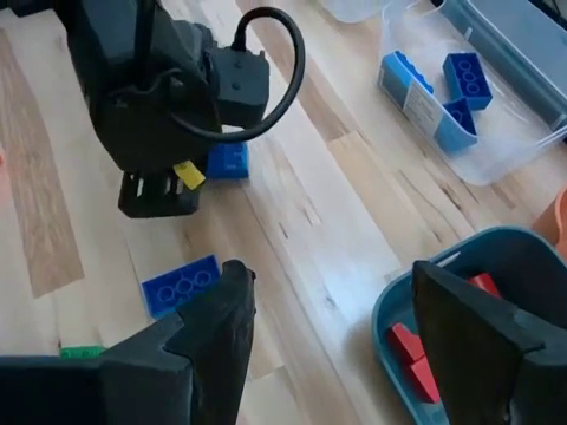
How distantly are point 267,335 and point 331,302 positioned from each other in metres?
0.061

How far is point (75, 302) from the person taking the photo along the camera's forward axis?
34.1 centimetres

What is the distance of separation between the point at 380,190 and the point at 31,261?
1.105 feet

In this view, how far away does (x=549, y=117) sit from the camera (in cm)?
39.5

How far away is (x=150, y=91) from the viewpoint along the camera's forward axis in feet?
0.584

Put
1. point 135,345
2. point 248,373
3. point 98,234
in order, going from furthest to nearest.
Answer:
point 98,234 > point 248,373 > point 135,345

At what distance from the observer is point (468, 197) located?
36.9 cm

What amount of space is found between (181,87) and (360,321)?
236 mm

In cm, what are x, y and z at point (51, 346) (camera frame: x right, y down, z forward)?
(-19.5, 11.3, 32.6)

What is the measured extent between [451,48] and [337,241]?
0.287 meters

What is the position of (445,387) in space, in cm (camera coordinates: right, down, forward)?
(3.6, 3.9, 8.4)

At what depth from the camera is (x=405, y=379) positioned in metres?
0.294

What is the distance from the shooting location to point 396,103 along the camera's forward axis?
1.366 ft

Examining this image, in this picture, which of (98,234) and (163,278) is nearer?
(163,278)

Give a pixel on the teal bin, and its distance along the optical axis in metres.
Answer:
[525,294], 0.297 metres

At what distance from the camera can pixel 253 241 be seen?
359 millimetres

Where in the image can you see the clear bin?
(525, 87)

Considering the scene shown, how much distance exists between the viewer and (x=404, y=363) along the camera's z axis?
11.41 inches

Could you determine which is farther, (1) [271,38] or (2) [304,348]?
(1) [271,38]
